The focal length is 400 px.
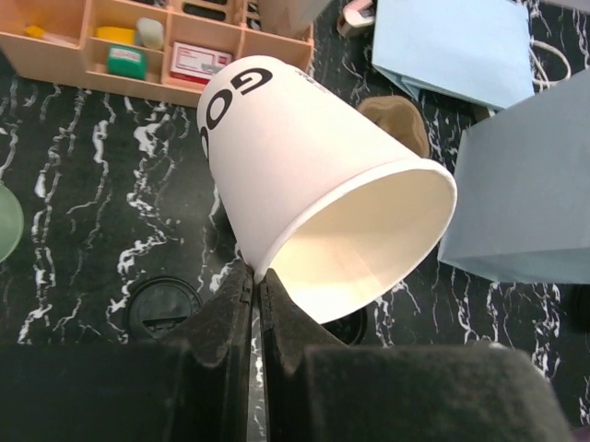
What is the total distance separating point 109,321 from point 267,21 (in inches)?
16.45

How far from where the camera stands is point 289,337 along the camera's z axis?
3.12 inches

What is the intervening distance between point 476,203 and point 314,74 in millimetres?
282

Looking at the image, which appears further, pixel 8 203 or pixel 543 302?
pixel 543 302

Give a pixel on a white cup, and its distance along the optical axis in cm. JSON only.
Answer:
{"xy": [321, 183], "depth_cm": 12.1}

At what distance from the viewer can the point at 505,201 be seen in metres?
0.506

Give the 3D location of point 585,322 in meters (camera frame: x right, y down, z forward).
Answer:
(0.444, 0.156, 0.642)

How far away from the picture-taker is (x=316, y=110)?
0.150 metres

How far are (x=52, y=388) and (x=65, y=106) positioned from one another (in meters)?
0.507

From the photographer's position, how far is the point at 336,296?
185mm

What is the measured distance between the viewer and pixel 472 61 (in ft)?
2.006

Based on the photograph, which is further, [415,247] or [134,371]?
[415,247]

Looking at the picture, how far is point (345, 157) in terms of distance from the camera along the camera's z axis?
0.126 m

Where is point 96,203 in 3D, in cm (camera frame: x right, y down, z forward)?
(-22.9, -2.0, 44.1)

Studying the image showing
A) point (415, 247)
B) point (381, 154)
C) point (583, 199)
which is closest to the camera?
point (381, 154)

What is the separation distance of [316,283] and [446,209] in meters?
0.065

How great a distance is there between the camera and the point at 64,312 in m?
0.414

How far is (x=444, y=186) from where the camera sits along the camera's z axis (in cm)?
14.8
